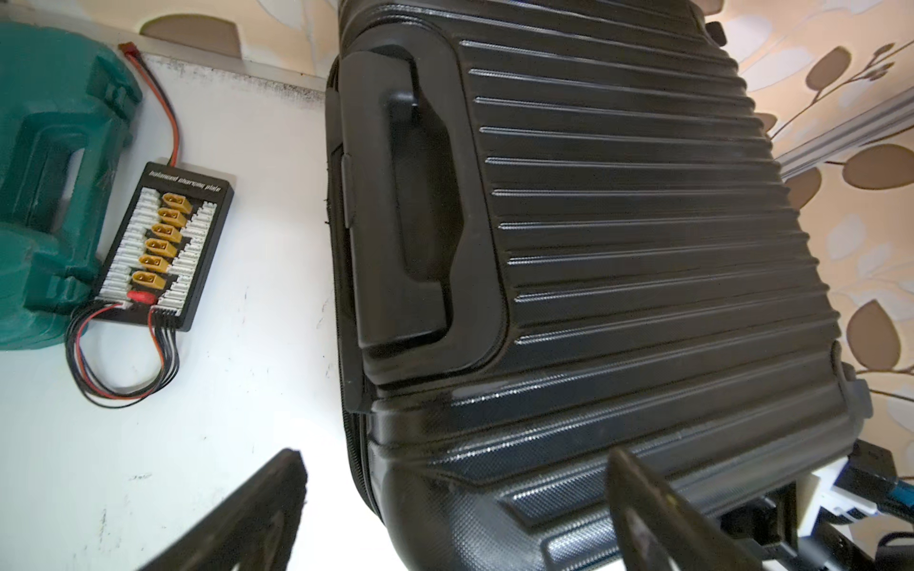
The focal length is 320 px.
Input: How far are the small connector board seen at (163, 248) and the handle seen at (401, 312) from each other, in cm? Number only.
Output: 26.6
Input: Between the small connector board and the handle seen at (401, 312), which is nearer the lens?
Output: handle
